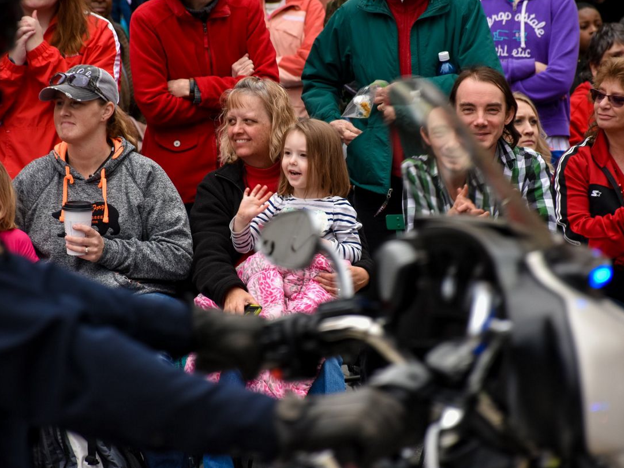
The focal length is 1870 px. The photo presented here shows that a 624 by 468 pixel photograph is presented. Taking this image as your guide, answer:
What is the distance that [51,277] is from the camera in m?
4.56

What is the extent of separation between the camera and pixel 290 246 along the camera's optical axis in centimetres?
530

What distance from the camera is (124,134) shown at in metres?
11.8

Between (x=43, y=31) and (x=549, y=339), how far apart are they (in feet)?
29.4

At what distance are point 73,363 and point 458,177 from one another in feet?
4.67

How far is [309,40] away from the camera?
1469 cm

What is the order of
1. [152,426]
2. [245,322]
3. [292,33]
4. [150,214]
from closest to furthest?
[152,426]
[245,322]
[150,214]
[292,33]

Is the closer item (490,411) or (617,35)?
(490,411)

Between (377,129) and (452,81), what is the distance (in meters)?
0.59

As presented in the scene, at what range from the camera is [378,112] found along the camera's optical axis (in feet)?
37.9

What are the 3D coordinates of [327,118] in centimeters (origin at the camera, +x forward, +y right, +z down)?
(1237, 10, -77)

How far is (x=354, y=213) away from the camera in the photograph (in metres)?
10.8

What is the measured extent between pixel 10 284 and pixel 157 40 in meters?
8.71

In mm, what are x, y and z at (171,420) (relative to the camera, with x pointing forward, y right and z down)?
(3555, -266, 355)

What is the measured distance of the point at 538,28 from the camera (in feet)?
46.5

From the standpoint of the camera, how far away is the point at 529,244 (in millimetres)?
3949

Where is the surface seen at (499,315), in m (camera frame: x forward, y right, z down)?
(3.79, 0.38, 0.17)

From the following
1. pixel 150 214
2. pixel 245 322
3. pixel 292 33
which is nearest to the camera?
pixel 245 322

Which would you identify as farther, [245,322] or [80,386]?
[245,322]

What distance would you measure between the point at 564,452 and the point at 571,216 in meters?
7.85

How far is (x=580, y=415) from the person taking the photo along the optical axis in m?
3.42

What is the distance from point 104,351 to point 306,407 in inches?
15.8

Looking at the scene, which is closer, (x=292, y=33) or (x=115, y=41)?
(x=115, y=41)
